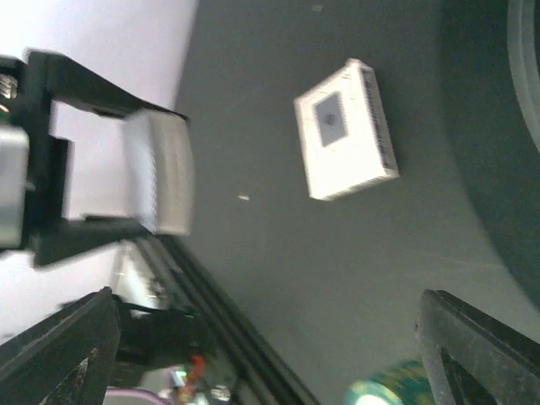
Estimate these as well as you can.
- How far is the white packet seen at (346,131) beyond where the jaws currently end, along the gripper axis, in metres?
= 0.190
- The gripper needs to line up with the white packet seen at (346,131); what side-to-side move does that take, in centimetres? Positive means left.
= -6.0
